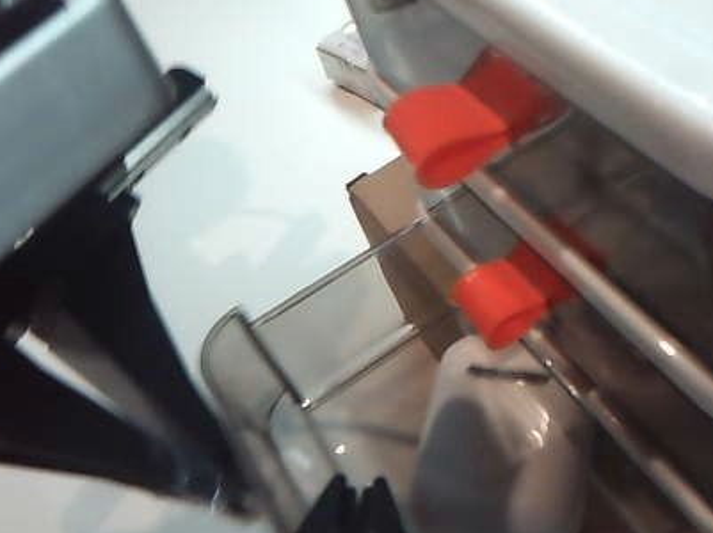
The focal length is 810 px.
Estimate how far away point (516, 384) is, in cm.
21.0
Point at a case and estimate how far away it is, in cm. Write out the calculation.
Location: (504, 466)
Edge pixels: (421, 433), (588, 469)
Size in pixels = √((588 - 421)² + (469 - 433)²) = 171 px
Actual size ≈ 4.4 cm
Depth = focal length · actual size / size in pixels = 810 · 4.4 / 171 = 20.8 cm
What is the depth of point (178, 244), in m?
0.452
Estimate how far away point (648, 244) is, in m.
0.117
